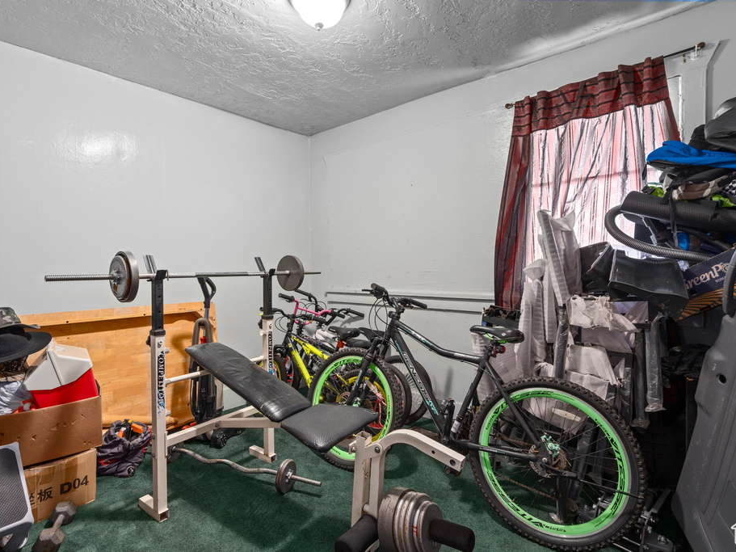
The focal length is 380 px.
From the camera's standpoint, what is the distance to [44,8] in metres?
1.97

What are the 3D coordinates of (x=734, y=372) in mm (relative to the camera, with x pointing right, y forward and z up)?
(1230, 1342, -327)

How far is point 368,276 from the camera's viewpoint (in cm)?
362

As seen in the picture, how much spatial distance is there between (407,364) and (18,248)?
2538mm

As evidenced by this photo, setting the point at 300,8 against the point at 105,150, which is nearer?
the point at 300,8

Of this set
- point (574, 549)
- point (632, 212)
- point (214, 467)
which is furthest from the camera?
point (214, 467)

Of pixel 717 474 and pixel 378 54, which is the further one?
pixel 378 54

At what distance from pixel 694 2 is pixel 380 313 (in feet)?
9.18

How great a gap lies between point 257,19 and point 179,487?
263 cm

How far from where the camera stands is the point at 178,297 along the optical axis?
121 inches

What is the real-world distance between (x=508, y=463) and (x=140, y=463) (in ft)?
7.20

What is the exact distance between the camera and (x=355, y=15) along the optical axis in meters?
2.11

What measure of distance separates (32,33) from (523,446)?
3.52 m

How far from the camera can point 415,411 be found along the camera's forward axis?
272 centimetres

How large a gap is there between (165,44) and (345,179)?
1823 millimetres

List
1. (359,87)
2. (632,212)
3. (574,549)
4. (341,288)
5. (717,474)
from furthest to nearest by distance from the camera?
1. (341,288)
2. (359,87)
3. (632,212)
4. (574,549)
5. (717,474)

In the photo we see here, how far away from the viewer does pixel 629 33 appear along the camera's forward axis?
232 cm

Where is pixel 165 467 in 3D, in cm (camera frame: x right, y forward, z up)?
(-98, 181, -92)

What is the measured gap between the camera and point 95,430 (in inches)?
78.1

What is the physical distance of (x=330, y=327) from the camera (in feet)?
9.52

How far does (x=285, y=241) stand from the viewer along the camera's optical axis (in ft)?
12.7

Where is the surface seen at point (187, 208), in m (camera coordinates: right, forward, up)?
(-1.50, 3.13, 0.56)

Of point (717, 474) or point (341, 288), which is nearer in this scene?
point (717, 474)
